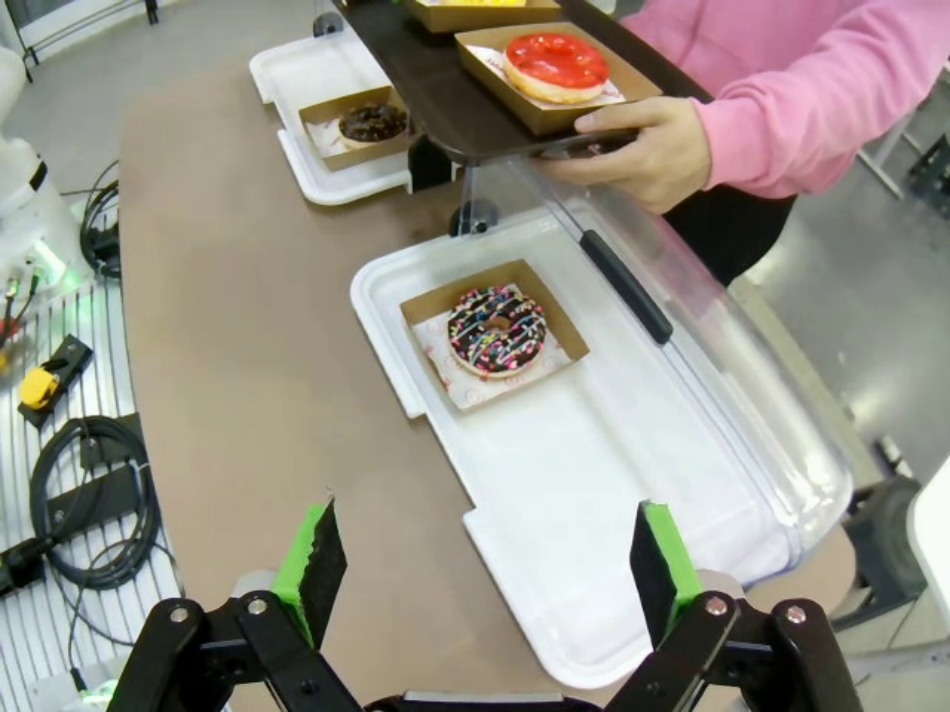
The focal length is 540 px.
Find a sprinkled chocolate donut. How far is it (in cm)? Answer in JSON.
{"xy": [496, 325], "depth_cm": 50.4}
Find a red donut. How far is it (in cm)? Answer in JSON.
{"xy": [555, 67], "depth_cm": 39.2}
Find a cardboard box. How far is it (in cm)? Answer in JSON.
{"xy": [549, 119], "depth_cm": 38.6}
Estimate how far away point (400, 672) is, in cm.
38.6
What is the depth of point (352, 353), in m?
0.527
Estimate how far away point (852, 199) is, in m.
2.198
